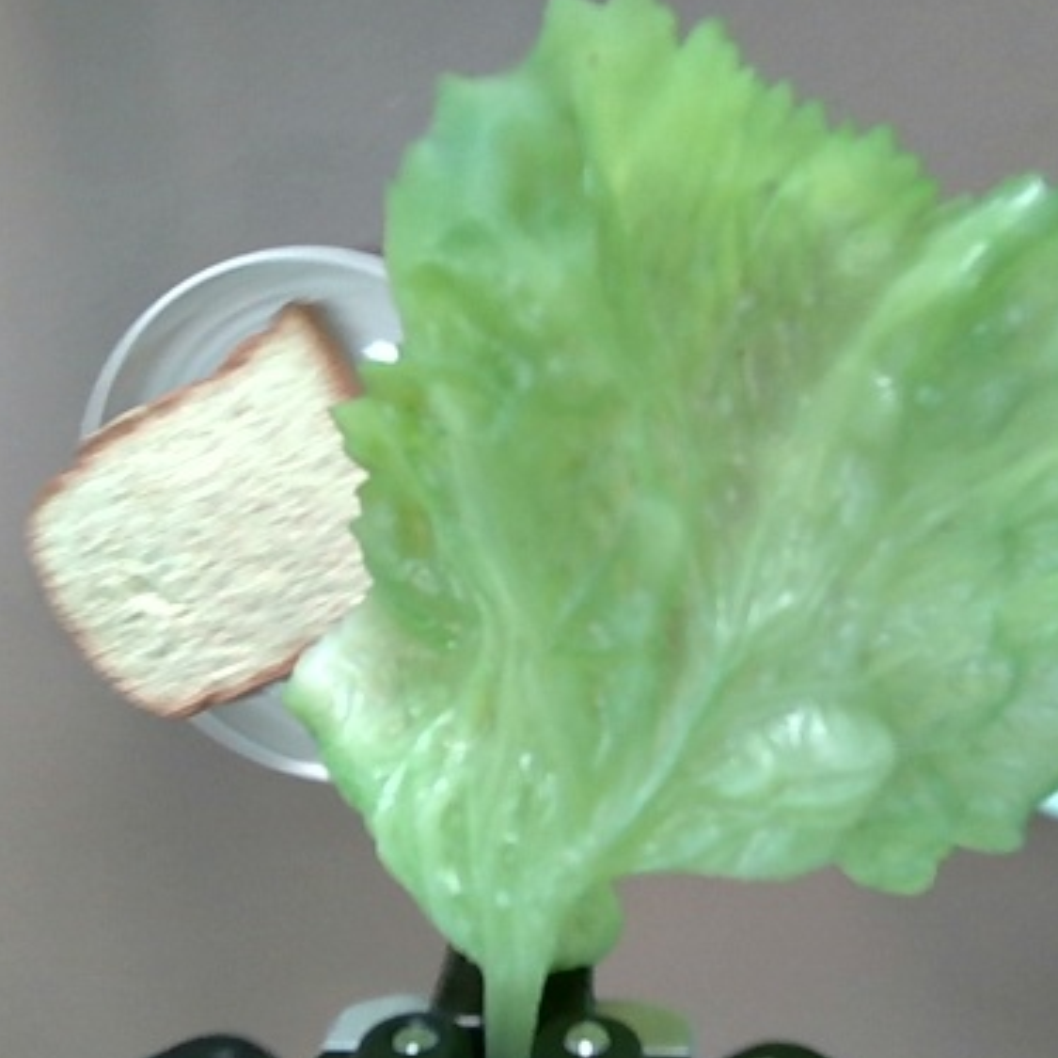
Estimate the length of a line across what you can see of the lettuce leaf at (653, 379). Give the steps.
Actual span ~ 11.0 cm
Edges: (493, 79), (925, 888)
Span in pixels = sqrt((925 - 493)**2 + (888 - 79)**2) = 917 px
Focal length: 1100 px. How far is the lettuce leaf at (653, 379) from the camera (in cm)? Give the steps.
Depth = focal length * actual span / span in pixels = 1100 * 11.0 / 917 = 13.2 cm
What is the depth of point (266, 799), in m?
0.464
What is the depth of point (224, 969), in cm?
49.7
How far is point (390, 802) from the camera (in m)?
0.130
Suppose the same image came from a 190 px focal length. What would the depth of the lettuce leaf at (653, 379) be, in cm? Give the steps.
Depth = focal length * actual span / span in pixels = 190 * 11.0 / 917 = 2.3 cm
